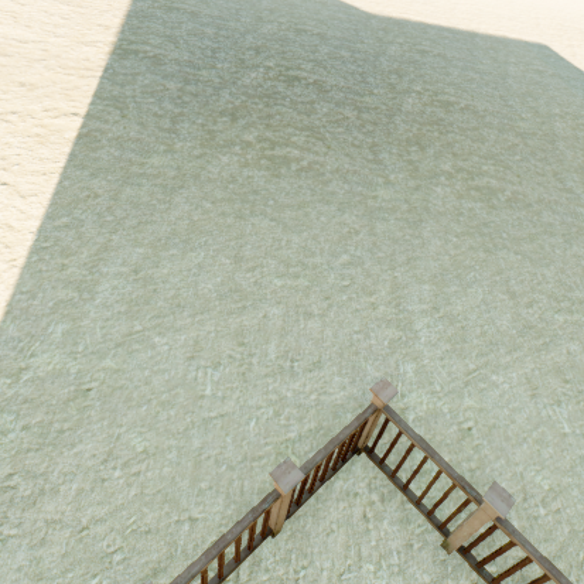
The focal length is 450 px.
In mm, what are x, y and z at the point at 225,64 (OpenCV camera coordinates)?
(-1556, -5342, 10067)

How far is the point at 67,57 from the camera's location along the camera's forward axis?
363 inches

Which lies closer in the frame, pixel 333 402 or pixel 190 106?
pixel 333 402

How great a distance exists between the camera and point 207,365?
480cm

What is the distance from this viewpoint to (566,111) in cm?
1091

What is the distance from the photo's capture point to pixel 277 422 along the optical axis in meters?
4.49

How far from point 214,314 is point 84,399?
1.50 m

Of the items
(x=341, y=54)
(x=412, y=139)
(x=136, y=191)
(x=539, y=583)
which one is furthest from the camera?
(x=341, y=54)

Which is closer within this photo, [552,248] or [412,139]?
[552,248]

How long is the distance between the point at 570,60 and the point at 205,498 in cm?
1741

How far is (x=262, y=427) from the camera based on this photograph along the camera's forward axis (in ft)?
14.5

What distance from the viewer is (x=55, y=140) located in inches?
281

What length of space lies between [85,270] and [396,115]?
713cm

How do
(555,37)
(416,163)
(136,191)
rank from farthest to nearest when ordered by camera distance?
1. (555,37)
2. (416,163)
3. (136,191)

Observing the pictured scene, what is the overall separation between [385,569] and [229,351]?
2352 mm

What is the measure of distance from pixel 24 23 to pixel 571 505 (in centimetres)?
1339

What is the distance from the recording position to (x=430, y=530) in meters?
4.02

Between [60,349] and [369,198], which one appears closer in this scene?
[60,349]

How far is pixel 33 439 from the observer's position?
415 cm

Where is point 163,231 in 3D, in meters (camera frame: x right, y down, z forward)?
(-1.70, -0.84, 6.04)

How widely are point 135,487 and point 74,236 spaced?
10.6ft

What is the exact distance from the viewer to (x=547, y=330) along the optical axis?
5684mm

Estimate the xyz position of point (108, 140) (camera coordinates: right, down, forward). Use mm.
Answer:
(-3007, -2507, 7317)
